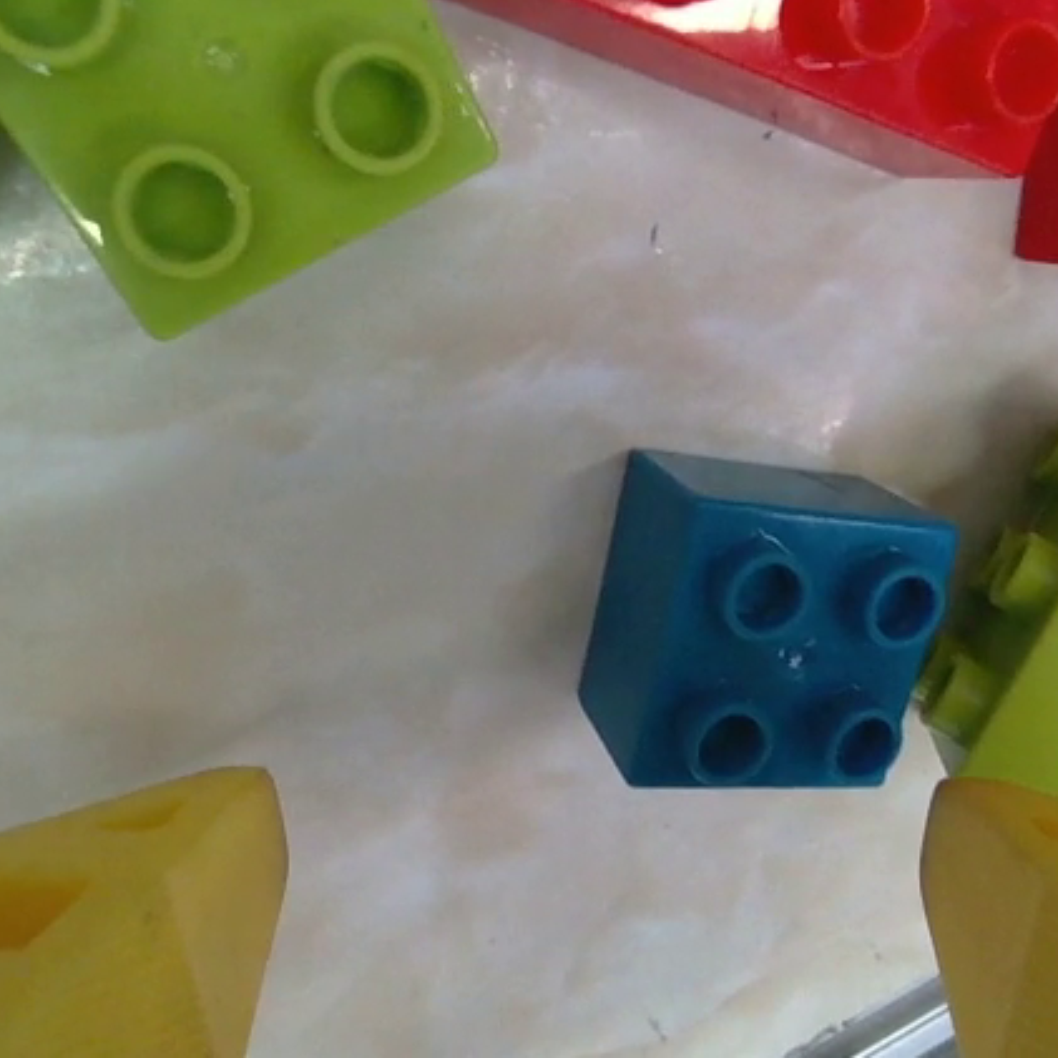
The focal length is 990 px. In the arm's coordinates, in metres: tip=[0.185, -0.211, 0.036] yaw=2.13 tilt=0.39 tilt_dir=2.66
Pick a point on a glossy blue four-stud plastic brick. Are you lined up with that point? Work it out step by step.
Glossy blue four-stud plastic brick: pixel (765, 619)
Spot straight below the gripper: (533, 701)
Error right in the image ≈ 0.019 m
Error up in the image ≈ 0.017 m
Image right, in the arm's axes = (cos(yaw), sin(yaw)) = (cos(2.13), sin(2.13)) = (-0.531, 0.848)
Image up, in the arm's axes = (-sin(yaw), cos(yaw)) = (-0.848, -0.531)
Move = error right × image right + error up × image up = 0.019 × (-0.531, 0.848) + 0.017 × (-0.848, -0.531) = (-0.025, 0.007) m
Target = tip + move = (0.185, -0.211) + (-0.025, 0.007) = (0.160, -0.204) m
Length of the move = √((-0.025)² + 0.007²) = 0.026 m
Lined up (within 0.02 m)? 0.026 ≥ 0.02, so no
